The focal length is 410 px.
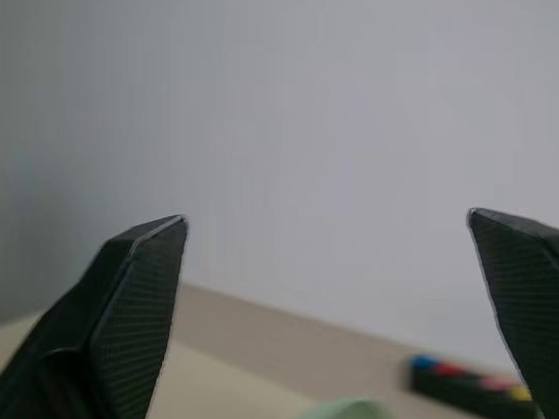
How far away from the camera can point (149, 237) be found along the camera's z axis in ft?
0.262

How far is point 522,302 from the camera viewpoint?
3.06 inches

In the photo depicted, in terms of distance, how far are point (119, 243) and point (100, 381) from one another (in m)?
0.026

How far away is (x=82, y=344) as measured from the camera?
58 mm

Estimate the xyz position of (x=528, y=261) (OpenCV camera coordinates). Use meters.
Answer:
(0.047, 0.010, 0.075)

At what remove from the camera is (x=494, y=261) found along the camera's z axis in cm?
8.9

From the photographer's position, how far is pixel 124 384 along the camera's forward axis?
0.067 meters

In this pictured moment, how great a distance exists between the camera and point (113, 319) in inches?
2.50

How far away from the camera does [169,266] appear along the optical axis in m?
0.089

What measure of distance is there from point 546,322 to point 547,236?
15mm

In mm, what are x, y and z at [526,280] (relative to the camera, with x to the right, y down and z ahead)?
(47, 14, 76)

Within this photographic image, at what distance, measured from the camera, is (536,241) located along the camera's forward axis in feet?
0.238

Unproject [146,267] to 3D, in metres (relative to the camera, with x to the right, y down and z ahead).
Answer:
(-0.024, 0.011, 0.075)

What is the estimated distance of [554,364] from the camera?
0.069 meters

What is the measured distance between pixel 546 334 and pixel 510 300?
12 millimetres
